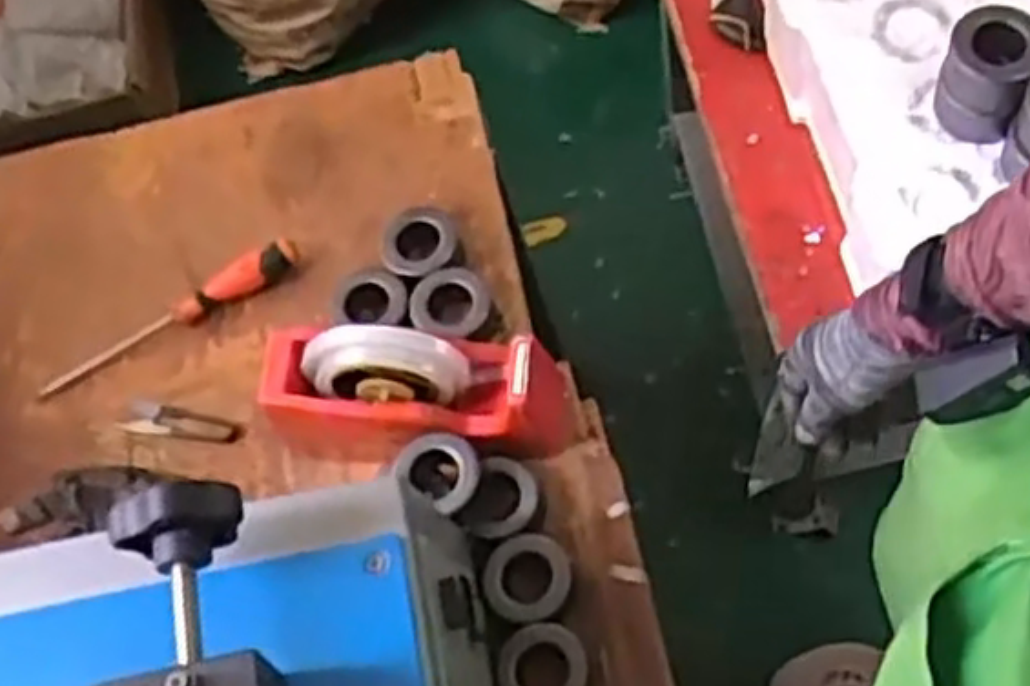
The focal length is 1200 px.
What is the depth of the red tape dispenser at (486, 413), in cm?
85.2
